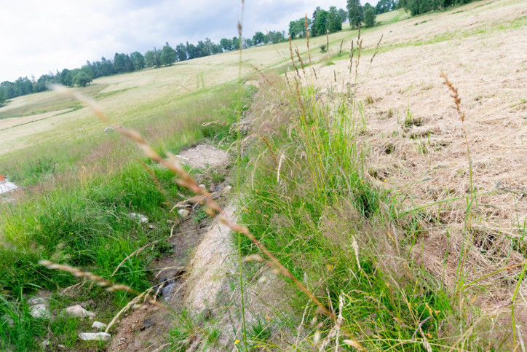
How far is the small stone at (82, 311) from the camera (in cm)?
250.0
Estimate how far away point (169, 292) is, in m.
2.852
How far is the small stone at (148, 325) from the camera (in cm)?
249.6
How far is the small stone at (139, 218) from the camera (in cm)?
389.6
